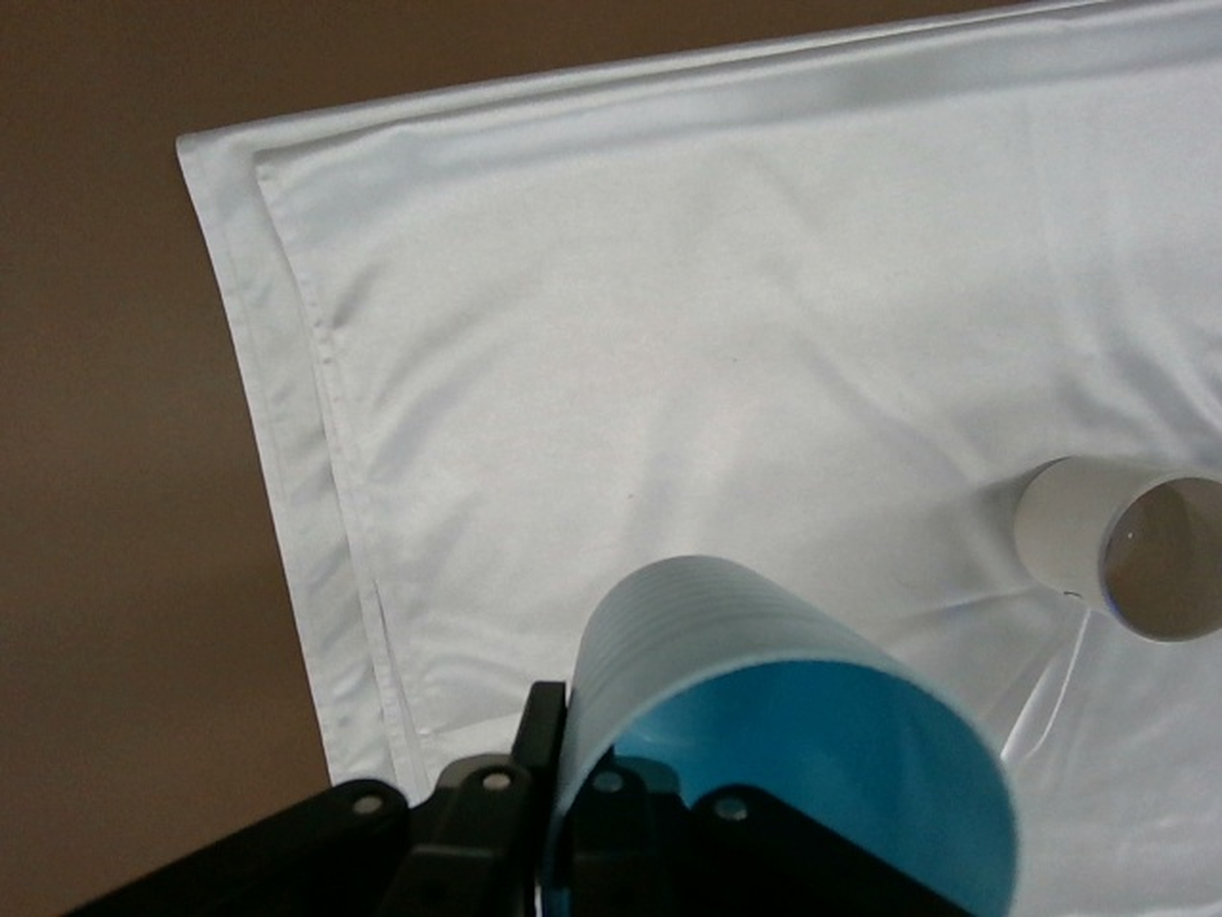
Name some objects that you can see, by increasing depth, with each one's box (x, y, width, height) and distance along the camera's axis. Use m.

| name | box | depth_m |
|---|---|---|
| white mug | [1014, 457, 208, 185] | 0.390 |
| white satin cloth | [179, 0, 1043, 917] | 0.440 |

